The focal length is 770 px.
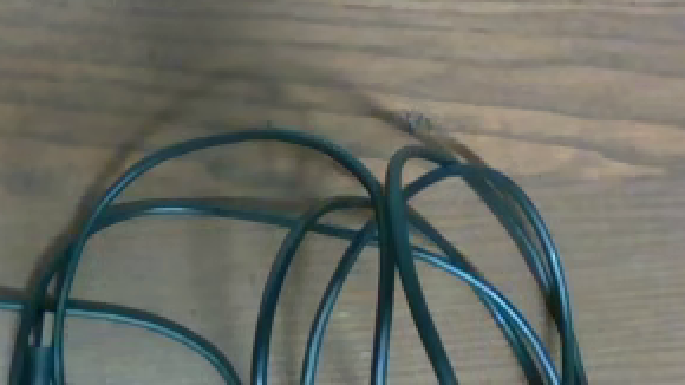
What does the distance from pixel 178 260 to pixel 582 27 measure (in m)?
0.218

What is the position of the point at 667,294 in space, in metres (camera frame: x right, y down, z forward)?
(0.135, 0.044, 0.359)

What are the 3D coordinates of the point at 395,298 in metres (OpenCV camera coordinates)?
(0.020, 0.043, 0.316)

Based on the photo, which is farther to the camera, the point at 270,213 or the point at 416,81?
the point at 416,81

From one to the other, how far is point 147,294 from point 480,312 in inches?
5.34

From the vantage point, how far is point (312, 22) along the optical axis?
334mm

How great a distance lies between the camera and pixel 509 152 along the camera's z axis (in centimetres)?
35.1

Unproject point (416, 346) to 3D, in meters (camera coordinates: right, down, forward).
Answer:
(0.028, 0.061, 0.314)

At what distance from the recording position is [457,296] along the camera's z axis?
12.81 inches

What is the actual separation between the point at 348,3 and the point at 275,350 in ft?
0.503

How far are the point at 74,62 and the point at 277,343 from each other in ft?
0.448

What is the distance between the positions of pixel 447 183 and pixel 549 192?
0.153ft

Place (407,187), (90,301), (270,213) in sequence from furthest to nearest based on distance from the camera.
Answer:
(407,187), (270,213), (90,301)

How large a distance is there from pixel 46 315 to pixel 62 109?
8.1 cm

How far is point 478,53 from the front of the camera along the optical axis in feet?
1.176

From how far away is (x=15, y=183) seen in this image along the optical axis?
0.898 feet

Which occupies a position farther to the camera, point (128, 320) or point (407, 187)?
point (407, 187)

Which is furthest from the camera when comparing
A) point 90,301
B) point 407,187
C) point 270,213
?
point 407,187

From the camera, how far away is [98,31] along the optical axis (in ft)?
0.984

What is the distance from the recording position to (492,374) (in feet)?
1.056

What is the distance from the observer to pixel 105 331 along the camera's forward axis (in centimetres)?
27.3

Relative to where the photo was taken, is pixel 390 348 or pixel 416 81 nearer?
pixel 390 348

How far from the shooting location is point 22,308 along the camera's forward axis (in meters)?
0.262
